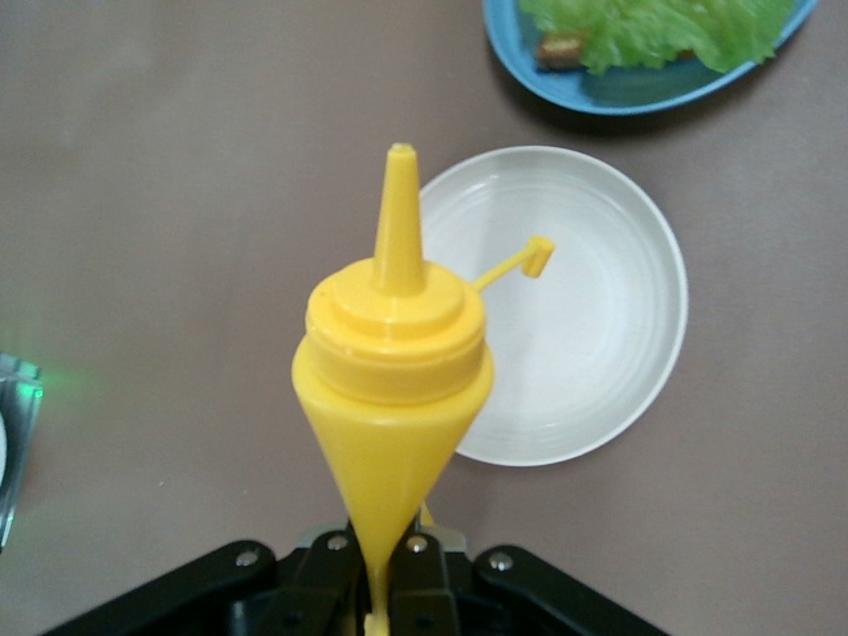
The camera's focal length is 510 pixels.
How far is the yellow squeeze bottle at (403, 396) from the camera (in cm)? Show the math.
True span ≈ 4.0 cm
Edge pixels: (297, 351), (470, 425)
Span in pixels = √((470 - 297)² + (425 - 351)²) = 188 px
Distance = focal length · true span / span in pixels = 510 · 4.0 / 188 = 10.9 cm
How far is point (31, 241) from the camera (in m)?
0.57
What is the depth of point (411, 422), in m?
0.10
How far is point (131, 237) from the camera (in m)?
0.50
